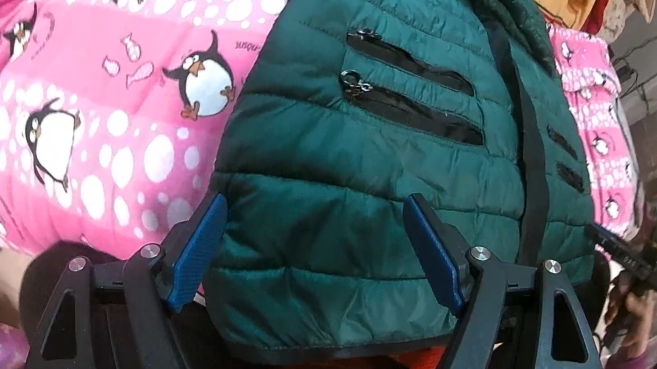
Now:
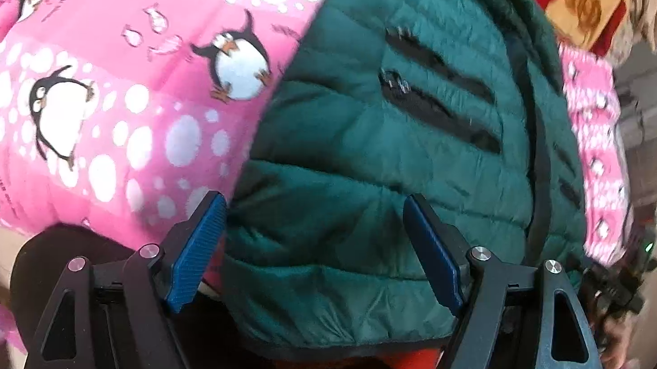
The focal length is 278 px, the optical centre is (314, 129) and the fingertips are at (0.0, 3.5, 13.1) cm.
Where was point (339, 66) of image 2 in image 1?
[296, 75]
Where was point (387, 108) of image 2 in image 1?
[349, 110]
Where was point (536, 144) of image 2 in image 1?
[523, 131]
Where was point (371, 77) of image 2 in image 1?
[331, 82]
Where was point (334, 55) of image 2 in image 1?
[291, 65]
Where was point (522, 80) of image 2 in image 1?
[505, 67]
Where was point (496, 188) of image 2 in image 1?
[478, 180]
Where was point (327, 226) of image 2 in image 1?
[292, 229]
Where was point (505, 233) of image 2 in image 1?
[493, 226]
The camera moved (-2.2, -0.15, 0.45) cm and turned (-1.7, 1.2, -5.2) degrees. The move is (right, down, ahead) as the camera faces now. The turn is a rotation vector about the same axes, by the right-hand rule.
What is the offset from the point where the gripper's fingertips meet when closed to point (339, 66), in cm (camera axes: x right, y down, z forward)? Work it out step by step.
Same point in image 1: (296, 75)
Lens distortion: small
Without the rotation = (296, 75) rotated by (1.7, -1.2, 5.2) degrees = (295, 65)
Parallax in x = 295 - 339 = -44 px
Pixels from centre = 295 - 314 = -19 px
Depth = (focal length * move right - pixels from centre * move ahead) / parallax = (278 * (-2.2) - (-19) * 0.45) / (-44) = (-611.6 - (-8.55)) / (-44) = -603.05 / (-44) = 13.7 cm
Right of the camera = (x - centre x) * depth / focal length = (339 - 314) * 13.7 / 278 = 1.2 cm
Down from the camera = (y - centre y) * depth / focal length = (66 - 129) * 13.7 / 278 = -3.1 cm
Offset = (right, down, depth) - fingertips = (1.2, -3.1, 13.7) - (0.0, 3.5, 13.1) = (1.2, -6.6, 0.6) cm
Would the fingertips close on that exact spot? no
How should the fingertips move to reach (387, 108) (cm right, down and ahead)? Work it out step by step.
Same point in image 1: (349, 110)
Lens distortion: small
Without the rotation = (349, 110) rotated by (1.7, -1.2, 5.2) degrees = (345, 105)
Parallax in x = 345 - 387 = -42 px
Pixels from centre = 345 - 314 = 31 px
Depth = (focal length * move right - pixels from centre * move ahead) / parallax = (278 * (-2.2) - 31 * 0.45) / (-42) = (-611.6 - 13.95) / (-42) = -625.55 / (-42) = 14.9 cm
Right of the camera = (x - centre x) * depth / focal length = (387 - 314) * 14.9 / 278 = 3.9 cm
Down from the camera = (y - centre y) * depth / focal length = (108 - 129) * 14.9 / 278 = -1.1 cm
Offset = (right, down, depth) - fingertips = (3.9, -1.1, 14.9) - (0.0, 3.5, 13.1) = (3.9, -4.6, 1.8) cm
Would the fingertips close on that exact spot? no
